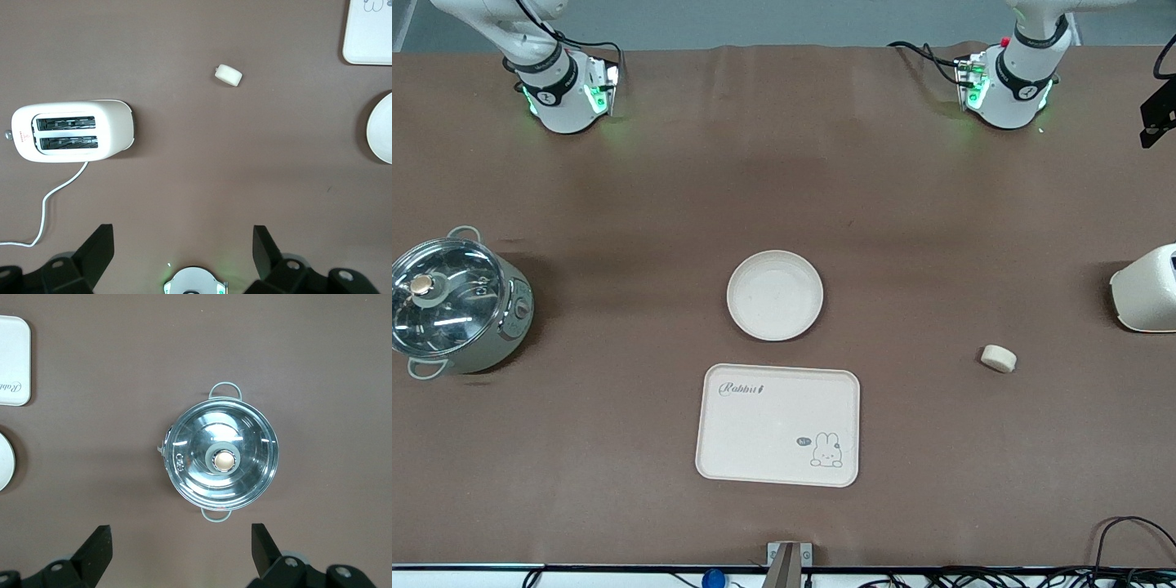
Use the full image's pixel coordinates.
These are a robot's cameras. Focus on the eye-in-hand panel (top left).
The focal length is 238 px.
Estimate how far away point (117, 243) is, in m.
0.72
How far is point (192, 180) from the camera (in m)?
0.67
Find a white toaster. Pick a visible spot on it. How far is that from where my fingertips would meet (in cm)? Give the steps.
Where the fingertips would meet: at (183, 239), depth ≈ 16.4 cm
White toaster: at (73, 130), depth ≈ 50.9 cm
Forward = object depth − fingertip depth = 50.9 − 16.4 = 34.5 cm
Right of the fingertips ≈ -25.7 cm
Down from the fingertips ≈ -10.3 cm
Straight-line distance = √(forward² + right² + down²) = √(34.5² + (-25.7)² + (-10.3)²) = 44.2 cm
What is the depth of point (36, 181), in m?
0.70
